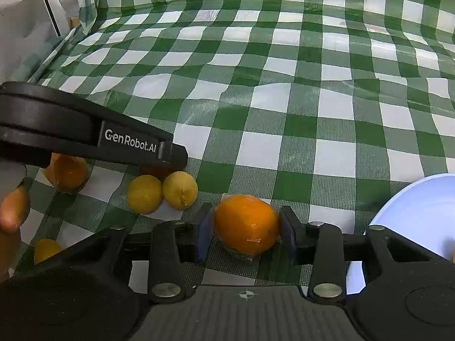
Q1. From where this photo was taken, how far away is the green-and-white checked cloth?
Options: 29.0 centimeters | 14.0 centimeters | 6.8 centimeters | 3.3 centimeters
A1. 29.0 centimeters

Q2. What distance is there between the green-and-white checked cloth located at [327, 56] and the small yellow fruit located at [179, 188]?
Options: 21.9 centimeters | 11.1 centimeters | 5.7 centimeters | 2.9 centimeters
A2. 21.9 centimeters

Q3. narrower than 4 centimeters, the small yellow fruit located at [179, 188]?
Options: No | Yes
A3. Yes

